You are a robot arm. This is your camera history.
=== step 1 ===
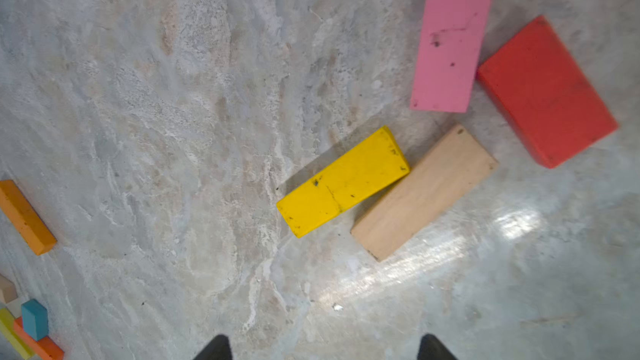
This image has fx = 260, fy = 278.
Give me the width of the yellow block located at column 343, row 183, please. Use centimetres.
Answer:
3.0
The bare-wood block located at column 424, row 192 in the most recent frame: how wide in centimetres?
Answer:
3.1
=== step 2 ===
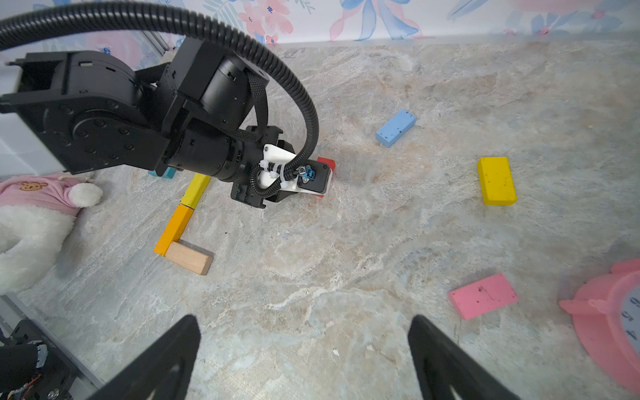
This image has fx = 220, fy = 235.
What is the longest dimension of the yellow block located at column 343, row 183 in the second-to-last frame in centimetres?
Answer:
9.3
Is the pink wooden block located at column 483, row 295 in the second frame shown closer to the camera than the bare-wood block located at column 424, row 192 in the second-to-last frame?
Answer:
no
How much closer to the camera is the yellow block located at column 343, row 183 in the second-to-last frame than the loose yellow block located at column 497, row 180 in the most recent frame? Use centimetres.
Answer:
12.9
